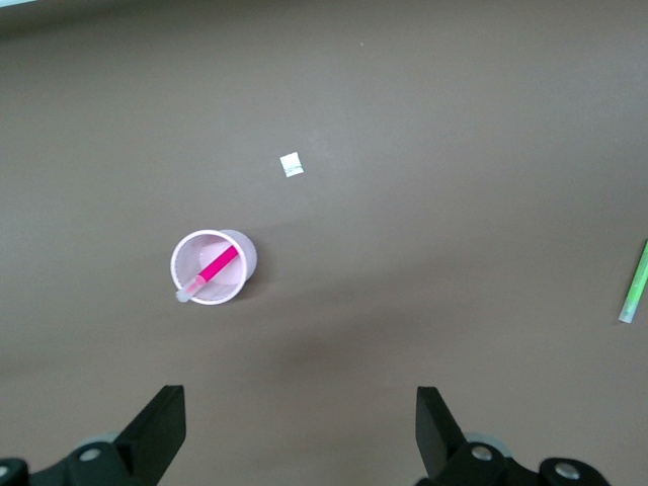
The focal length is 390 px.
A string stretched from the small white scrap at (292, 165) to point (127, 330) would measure 33.7 cm.
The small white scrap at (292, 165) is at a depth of 54.5 cm.
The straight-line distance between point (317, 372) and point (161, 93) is 44.9 cm.
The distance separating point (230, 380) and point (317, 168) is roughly 33.3 cm.
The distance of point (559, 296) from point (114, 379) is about 66.6 cm.
